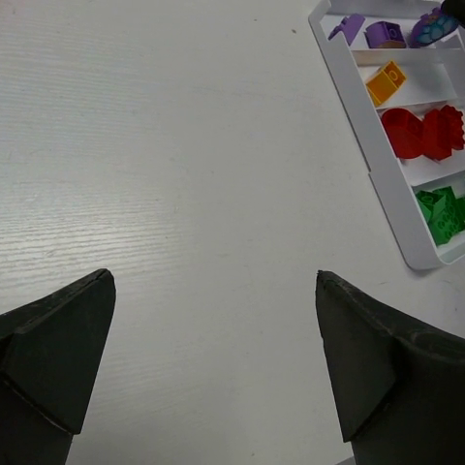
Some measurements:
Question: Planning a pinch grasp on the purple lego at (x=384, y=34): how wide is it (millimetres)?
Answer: The breadth of the purple lego at (x=384, y=34) is about 37 millimetres.

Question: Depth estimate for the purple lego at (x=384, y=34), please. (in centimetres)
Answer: Along the camera's viewing axis, the purple lego at (x=384, y=34) is 51.9 centimetres out.

